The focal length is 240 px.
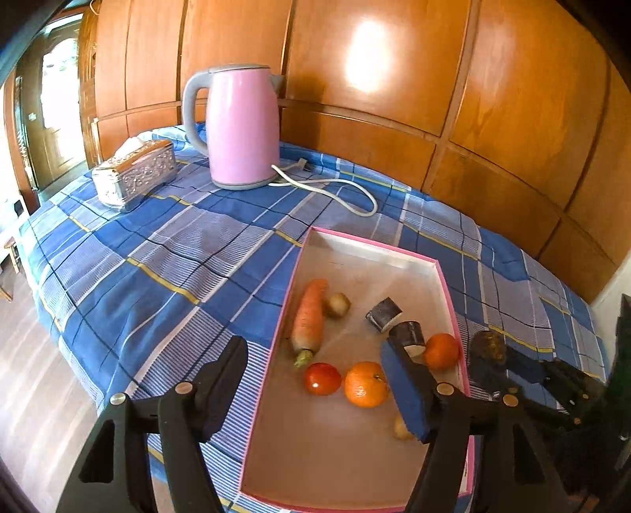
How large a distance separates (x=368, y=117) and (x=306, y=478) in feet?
1.966

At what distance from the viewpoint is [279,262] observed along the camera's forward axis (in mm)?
305

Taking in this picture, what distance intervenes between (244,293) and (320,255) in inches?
4.39

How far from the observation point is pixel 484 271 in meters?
0.367

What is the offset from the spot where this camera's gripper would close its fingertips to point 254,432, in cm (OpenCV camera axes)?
(-4.0, 7.4, 0.7)

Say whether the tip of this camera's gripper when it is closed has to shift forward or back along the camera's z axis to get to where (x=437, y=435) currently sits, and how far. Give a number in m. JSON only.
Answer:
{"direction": "back", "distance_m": 0.078}

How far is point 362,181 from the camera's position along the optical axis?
51.6 cm

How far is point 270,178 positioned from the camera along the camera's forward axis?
17.49 inches

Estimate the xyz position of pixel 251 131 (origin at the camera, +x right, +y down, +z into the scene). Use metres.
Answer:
(-0.108, -0.249, 0.359)

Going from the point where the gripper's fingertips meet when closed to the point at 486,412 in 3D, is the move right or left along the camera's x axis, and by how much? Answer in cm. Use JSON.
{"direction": "right", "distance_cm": 6.2}

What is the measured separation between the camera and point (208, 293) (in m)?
0.251

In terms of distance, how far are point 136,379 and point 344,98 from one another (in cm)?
59.4

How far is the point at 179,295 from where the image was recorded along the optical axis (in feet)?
0.790

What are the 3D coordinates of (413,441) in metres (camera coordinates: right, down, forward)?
(0.090, 0.149, 0.165)

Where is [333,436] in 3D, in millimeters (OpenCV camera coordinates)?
(17, 132, 166)

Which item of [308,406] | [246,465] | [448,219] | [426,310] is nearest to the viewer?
[246,465]

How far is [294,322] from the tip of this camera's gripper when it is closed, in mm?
83

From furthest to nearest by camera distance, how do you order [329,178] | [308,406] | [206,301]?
[329,178] > [206,301] > [308,406]

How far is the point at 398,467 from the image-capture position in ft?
0.485

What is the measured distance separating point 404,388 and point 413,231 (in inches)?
14.69

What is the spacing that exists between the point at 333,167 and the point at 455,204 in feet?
0.992

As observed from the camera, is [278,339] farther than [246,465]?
Yes

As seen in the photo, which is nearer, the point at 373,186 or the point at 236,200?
the point at 236,200

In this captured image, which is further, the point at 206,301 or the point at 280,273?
the point at 280,273

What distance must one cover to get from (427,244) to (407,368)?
35.6cm

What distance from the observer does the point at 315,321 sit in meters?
0.212

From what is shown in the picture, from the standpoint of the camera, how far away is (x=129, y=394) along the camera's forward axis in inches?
6.01
